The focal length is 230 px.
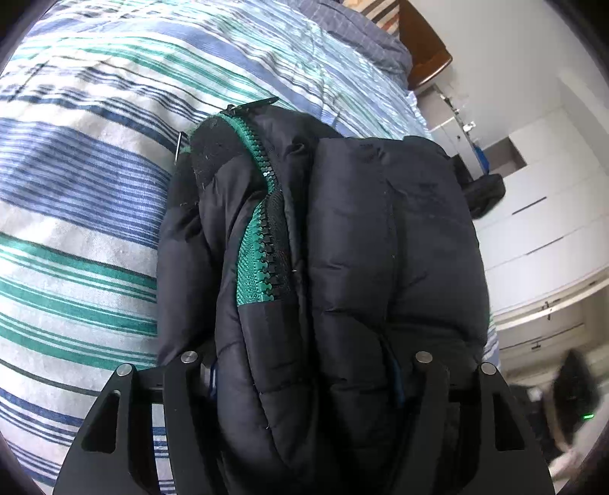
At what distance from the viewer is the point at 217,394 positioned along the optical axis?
65 millimetres

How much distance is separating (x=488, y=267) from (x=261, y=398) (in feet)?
8.202

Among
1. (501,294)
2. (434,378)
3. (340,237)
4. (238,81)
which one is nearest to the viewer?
(434,378)

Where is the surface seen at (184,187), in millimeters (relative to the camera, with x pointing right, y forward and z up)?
(-63, 111, 35)

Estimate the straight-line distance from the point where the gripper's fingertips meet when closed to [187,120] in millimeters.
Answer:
159

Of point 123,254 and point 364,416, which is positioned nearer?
point 364,416

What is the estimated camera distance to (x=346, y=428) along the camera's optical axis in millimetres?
60

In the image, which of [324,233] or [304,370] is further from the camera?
[324,233]

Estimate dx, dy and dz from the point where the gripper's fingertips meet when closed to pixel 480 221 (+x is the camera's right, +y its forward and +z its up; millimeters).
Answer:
(1851, 1805, 367)

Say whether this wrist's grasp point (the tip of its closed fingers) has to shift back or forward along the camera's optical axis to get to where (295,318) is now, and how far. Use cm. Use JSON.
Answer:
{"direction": "back", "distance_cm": 5.2}

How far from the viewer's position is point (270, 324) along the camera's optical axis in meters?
0.072

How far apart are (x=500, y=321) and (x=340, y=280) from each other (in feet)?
7.898

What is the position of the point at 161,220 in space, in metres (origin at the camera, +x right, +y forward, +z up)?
(-0.080, 0.116, 0.018)

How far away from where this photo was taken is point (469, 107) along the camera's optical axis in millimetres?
1550

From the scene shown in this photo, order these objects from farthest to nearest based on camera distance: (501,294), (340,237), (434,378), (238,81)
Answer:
(501,294)
(238,81)
(340,237)
(434,378)

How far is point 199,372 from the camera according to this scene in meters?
0.069

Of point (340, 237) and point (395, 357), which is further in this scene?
point (340, 237)

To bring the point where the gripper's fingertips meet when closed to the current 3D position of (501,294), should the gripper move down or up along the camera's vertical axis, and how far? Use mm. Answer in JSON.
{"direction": "down", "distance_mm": 349}

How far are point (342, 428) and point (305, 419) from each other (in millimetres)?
13

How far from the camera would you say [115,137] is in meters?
0.100

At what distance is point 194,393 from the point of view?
61 mm

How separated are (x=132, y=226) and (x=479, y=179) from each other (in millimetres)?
2388

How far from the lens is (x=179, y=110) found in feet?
0.448

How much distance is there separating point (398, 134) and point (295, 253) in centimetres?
66.9

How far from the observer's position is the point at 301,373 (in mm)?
70

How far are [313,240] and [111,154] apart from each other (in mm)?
131

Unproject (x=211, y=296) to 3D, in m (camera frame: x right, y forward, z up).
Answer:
(-0.040, 0.096, -0.019)
